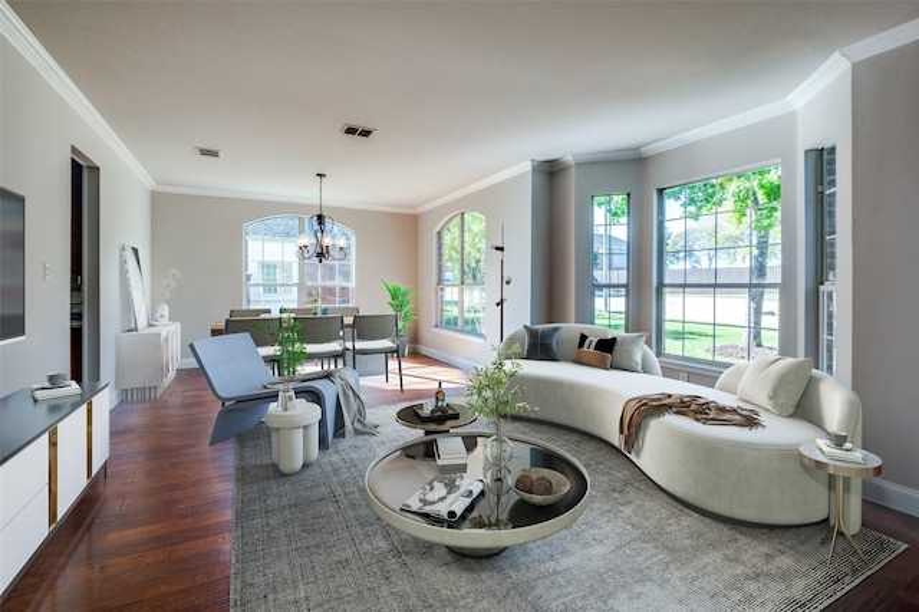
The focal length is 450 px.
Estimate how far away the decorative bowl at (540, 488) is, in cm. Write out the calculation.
Opposite edges: (510, 481), (570, 489)
Real size: about 26.5 cm
Size in pixels = sqrt((570 - 510)^2 + (489 - 481)^2) = 61 px
Distance from the camera = focal length * real size / size in pixels = 450 * 26.5 / 61 = 195.5 cm
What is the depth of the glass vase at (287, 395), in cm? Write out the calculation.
Opposite edges: (289, 382), (285, 411)
Real size: about 19.5 cm
Size in pixels = sqrt((289 - 285)^2 + (411 - 382)^2) = 29 px
Distance from the camera = focal length * real size / size in pixels = 450 * 19.5 / 29 = 302.6 cm
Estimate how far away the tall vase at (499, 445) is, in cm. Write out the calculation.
Opposite edges: (498, 417), (498, 466)
Real size: about 23.7 cm
Size in pixels = 466 - 417 = 49 px
Distance from the camera = focal length * real size / size in pixels = 450 * 23.7 / 49 = 217.7 cm
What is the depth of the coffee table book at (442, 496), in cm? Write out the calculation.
Opposite edges: (400, 509), (484, 481)
Real size: about 37.1 cm
Size in pixels = sqrt((484 - 400)^2 + (509 - 481)^2) = 89 px
Distance from the camera = focal length * real size / size in pixels = 450 * 37.1 / 89 = 187.6 cm
